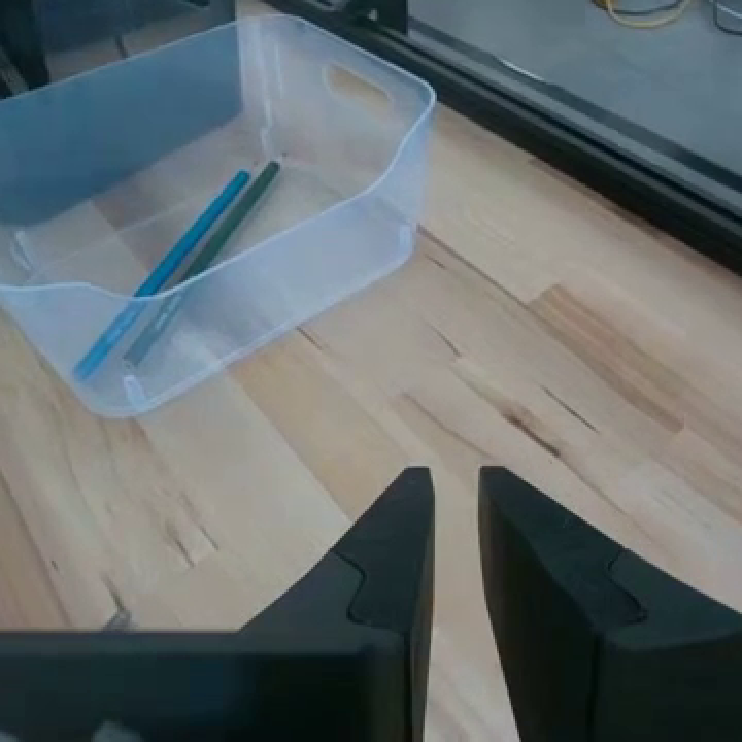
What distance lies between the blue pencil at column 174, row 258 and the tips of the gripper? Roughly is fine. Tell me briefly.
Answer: 0.27 m from the fingertips.
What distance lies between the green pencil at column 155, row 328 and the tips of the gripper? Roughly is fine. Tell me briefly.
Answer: 0.18 m from the fingertips.
